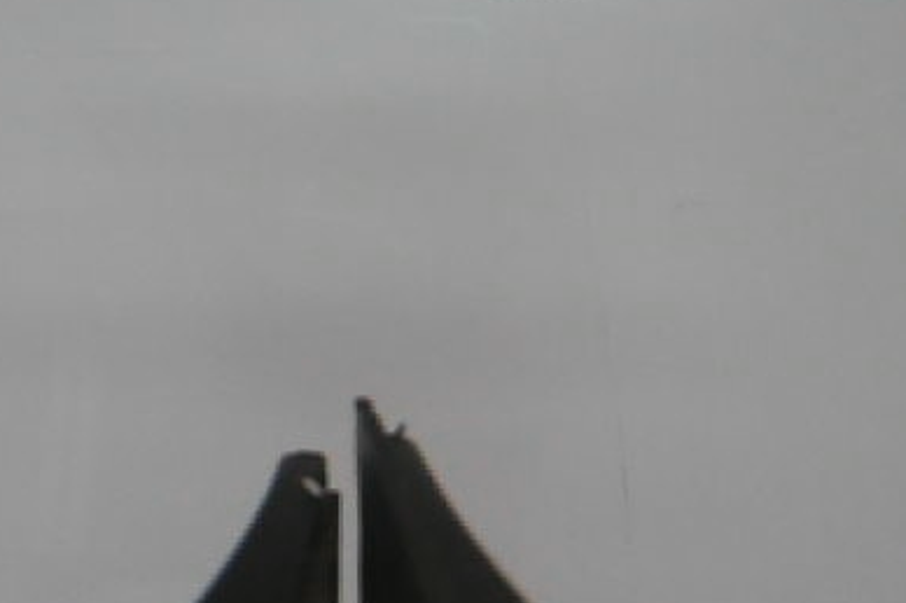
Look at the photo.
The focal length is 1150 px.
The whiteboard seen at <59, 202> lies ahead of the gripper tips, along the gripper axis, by 271 mm.
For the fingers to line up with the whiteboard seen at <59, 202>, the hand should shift 98 mm left.
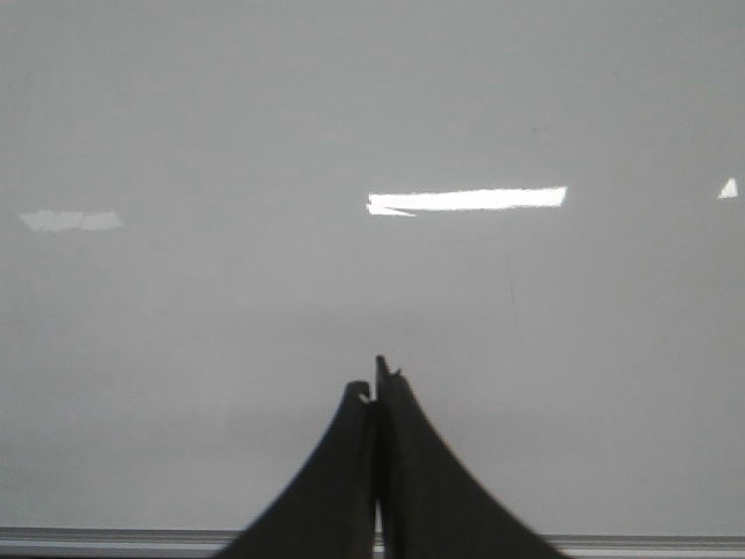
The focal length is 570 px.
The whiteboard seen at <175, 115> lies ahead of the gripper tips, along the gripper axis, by 271 mm.
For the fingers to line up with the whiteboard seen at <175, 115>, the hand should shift 126 mm left.
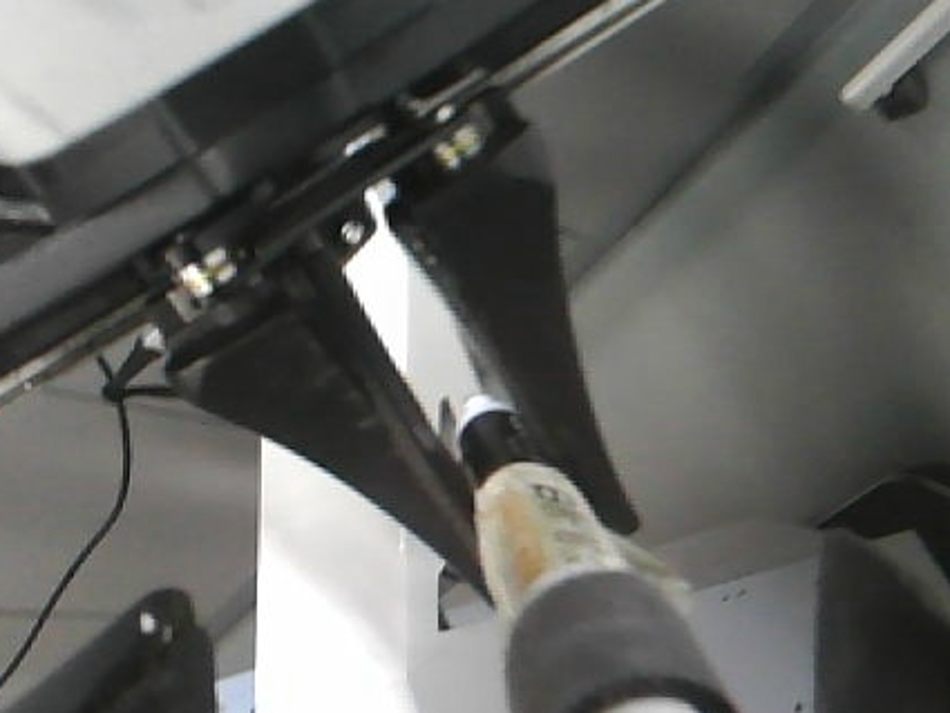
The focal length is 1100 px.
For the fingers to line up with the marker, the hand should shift 8 mm right.
